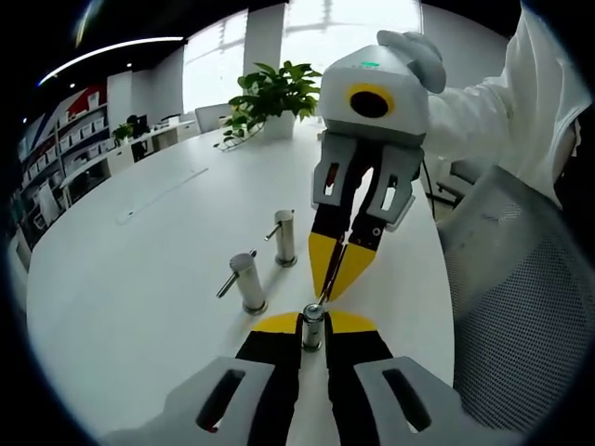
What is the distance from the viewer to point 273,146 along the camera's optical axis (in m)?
0.675

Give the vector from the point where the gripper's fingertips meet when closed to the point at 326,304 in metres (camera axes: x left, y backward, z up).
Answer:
(-0.013, -0.073, -0.020)

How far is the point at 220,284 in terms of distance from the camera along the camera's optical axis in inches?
7.77

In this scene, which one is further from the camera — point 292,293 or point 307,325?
point 292,293

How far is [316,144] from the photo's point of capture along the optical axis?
2.358ft

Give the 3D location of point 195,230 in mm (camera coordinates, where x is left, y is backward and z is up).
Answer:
(178, -269, -6)

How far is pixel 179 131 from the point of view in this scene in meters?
2.304

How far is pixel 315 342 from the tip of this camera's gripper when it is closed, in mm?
41

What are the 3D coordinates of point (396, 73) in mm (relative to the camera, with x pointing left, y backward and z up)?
(-45, -73, 81)

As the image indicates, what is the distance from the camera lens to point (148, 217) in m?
0.290

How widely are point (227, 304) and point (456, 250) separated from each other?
32.8cm

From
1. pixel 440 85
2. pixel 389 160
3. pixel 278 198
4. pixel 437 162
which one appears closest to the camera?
pixel 440 85

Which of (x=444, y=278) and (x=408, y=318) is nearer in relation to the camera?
(x=408, y=318)

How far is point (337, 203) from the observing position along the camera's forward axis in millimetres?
137

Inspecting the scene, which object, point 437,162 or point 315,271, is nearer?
point 315,271

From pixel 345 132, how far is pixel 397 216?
72 millimetres

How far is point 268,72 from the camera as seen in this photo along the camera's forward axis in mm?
622

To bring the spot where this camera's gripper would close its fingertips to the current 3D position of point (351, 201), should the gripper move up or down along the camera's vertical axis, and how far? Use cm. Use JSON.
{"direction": "up", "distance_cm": 7.8}

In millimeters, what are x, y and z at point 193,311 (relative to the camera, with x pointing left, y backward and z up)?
(121, -165, -88)

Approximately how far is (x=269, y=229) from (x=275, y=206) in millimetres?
62

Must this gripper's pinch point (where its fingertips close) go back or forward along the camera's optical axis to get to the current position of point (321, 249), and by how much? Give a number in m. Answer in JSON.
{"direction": "forward", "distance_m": 0.022}

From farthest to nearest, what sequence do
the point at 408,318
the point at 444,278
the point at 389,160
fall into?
the point at 444,278 → the point at 408,318 → the point at 389,160

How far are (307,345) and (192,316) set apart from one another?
0.391 ft

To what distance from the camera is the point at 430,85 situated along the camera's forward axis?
0.081 m

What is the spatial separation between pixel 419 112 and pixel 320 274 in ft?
0.414

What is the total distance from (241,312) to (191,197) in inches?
11.52

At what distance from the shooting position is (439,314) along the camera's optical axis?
0.172 meters
